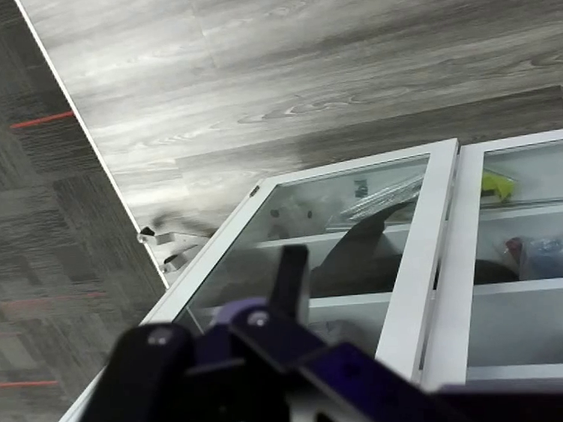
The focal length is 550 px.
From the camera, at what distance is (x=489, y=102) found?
144.8 cm

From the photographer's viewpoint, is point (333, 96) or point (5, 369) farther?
point (5, 369)

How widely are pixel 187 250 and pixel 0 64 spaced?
2.861 ft

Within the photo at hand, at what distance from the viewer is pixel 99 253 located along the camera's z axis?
2313 millimetres

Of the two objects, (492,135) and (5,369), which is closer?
(492,135)

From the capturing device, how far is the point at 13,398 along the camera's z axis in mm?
3119

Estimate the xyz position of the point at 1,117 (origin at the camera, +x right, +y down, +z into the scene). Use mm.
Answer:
(-976, -332, 2095)

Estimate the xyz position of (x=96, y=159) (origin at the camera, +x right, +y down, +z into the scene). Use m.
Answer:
(-0.645, -0.183, 2.048)

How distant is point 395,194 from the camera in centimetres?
144.3

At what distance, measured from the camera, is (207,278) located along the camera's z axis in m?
1.273

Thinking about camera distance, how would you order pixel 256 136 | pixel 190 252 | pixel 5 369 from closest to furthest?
pixel 256 136 < pixel 190 252 < pixel 5 369

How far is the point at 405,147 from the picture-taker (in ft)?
5.258

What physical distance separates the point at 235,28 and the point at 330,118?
36.9cm

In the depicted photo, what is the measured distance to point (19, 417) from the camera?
126.45 inches

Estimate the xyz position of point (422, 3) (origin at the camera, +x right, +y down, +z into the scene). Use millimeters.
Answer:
(362, -536, 1383)

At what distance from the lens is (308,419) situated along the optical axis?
0.310ft

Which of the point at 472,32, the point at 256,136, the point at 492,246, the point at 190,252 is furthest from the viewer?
the point at 190,252

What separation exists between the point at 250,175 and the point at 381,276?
2.660 ft

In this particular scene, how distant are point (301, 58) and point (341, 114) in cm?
19.5

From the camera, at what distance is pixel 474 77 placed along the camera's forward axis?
1.429 m

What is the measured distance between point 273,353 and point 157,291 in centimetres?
229.3

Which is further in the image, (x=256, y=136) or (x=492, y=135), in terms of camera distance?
(x=256, y=136)

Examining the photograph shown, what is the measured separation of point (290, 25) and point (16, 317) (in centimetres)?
197.9
